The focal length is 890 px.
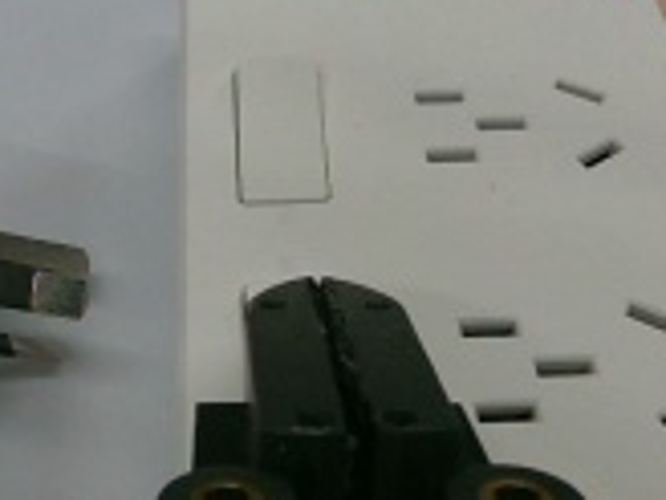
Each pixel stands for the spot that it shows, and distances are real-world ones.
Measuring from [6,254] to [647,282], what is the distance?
9.3 cm

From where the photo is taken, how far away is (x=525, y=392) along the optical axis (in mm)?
116

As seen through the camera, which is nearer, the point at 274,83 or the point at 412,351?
the point at 412,351

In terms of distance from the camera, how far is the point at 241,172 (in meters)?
0.13

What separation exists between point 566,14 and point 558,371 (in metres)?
0.07

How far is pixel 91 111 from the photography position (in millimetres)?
174

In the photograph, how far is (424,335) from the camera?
12.0cm

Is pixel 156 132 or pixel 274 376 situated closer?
pixel 274 376

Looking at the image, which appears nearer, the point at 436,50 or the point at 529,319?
the point at 529,319

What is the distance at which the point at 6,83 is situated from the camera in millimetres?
177

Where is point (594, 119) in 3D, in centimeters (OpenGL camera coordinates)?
(4.1, 2.0, -14.7)

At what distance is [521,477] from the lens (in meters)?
0.07

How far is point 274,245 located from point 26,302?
0.04 meters

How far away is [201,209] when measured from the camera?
5.15 inches

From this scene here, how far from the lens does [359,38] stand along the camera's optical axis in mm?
154

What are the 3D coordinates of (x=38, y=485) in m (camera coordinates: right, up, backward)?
(-0.045, -0.036, -0.128)

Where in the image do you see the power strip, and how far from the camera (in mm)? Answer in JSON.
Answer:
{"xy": [517, 201], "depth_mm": 135}
